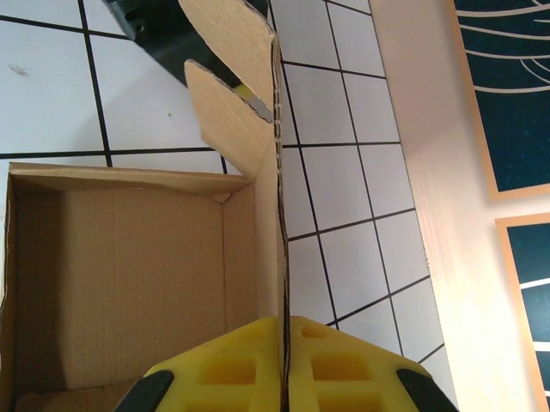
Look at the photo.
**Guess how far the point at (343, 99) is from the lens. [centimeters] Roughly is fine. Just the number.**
44

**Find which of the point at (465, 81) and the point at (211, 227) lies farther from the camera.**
point at (465, 81)

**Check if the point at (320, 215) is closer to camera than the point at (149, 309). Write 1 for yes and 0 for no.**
0

